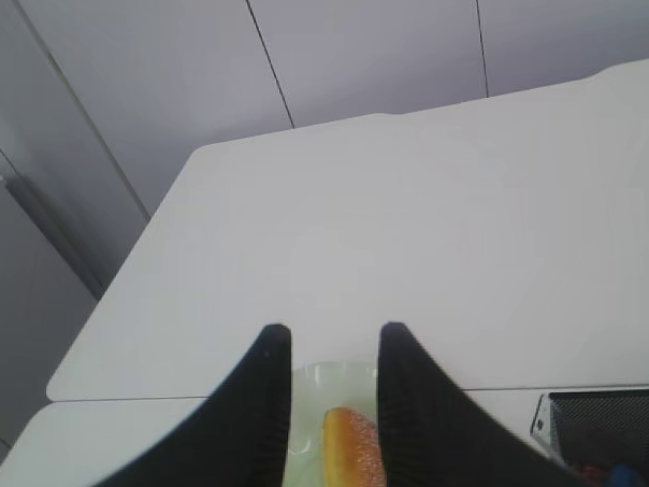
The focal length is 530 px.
Determine the distance from pixel <26, 468> to pixel <273, 347>.
(1) 41 centimeters
(2) 102 centimeters
(3) 26 centimeters
(4) 65 centimeters
(4)
Of pixel <498, 14> and pixel <273, 347>, is the latter farther from the camera?
(1) No
(2) Yes
(1)
Quick one: depth of pixel <10, 251>?
(1) 128 centimeters
(2) 235 centimeters
(1)
How far does the camera sit from pixel <335, 383>?
(1) 93 centimeters
(2) 52 centimeters
(2)
What's the z-distance of pixel <102, 354> from the camera?
(1) 323 centimeters
(2) 153 centimeters
(3) 72 centimeters
(3)
Please tell me the depth of pixel <514, 1> as seen from the camera.
(1) 141 centimeters
(2) 93 centimeters
(2)
Estimate the distance that separates pixel <335, 383> and pixel <514, 1>.
(1) 44 centimeters
(2) 77 centimeters
(2)
Could you work out the distance between pixel <102, 354> and pixel <10, 251>?
(1) 73 centimeters
(2) 22 centimeters
(3) 40 centimeters
(1)
